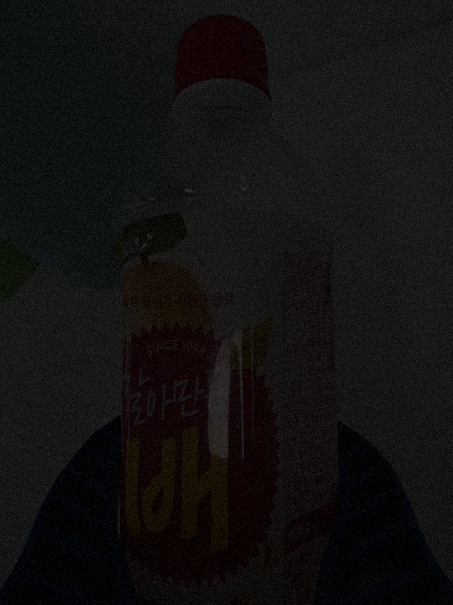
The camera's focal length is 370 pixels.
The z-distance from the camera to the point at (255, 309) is 8.7 cm.
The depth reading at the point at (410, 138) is 27.4 cm.
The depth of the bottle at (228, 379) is 8.5 cm.
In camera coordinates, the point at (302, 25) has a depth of 31.2 cm.
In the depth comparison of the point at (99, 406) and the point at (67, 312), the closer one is the point at (99, 406).
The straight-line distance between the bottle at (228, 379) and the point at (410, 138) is 27.4 cm.
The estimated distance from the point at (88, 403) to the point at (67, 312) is 9.6 cm.
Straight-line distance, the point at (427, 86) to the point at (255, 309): 30.7 cm.
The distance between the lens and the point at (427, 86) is 28.8 cm.
